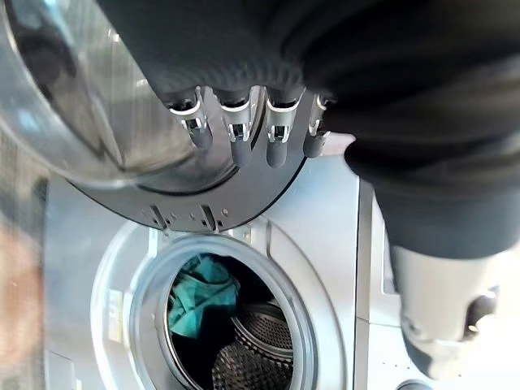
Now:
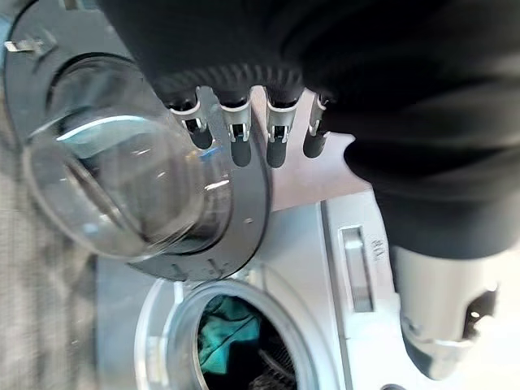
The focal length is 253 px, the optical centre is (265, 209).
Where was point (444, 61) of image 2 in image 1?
on the gripper
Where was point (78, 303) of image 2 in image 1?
[20, 238]
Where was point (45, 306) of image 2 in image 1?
out of view
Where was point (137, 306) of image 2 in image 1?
[98, 252]
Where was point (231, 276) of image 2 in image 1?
[228, 232]
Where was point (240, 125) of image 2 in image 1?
on the gripper
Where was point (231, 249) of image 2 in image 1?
[236, 197]
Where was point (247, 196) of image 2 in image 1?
hidden
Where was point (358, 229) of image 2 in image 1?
hidden
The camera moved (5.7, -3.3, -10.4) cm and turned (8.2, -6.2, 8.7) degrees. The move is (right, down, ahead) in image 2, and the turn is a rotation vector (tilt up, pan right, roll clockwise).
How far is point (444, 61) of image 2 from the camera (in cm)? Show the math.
Match in image 1: it moves with the camera, so can't triangulate
Depth ≈ 4.5 cm
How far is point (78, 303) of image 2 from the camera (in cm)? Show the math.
Match in image 1: (20, 238)
Lens distortion: small
Without the rotation = (20, 238) rotated by (-8.2, 6.2, -8.7) degrees = (70, 304)
Disparity in x = 70 - 78 = -8 px, too small to triangulate
Depth ≈ 60.7 cm
